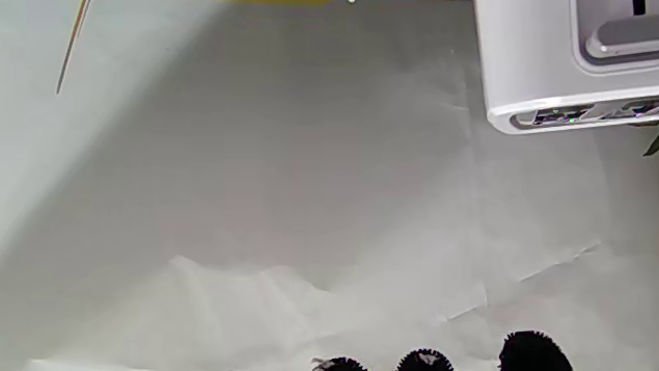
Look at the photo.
Which sits closer to the camera, the spot at pixel column 202, row 162 or the spot at pixel column 521, row 24, in this frame?
A) the spot at pixel column 521, row 24
B) the spot at pixel column 202, row 162
A
Which object has the greater depth, the spot at pixel column 576, row 24 or the spot at pixel column 367, row 267?
A) the spot at pixel column 576, row 24
B) the spot at pixel column 367, row 267
B
how far away is the spot at pixel column 509, row 248 from the camera in this shot
A) 1.19 m
B) 0.57 m
C) 0.82 m
D) 1.73 m
C
Depth reading at the spot at pixel column 411, row 260?
A) 0.37 m
B) 0.79 m
B
Distance from camera to the spot at pixel column 339, row 149: does it exceed 2 m?
A) Yes
B) No
B
I need the actual distance from the spot at pixel column 339, row 149 to the spot at pixel column 521, row 24, not the on-screen one.
A) 0.82 m
B) 0.56 m
B
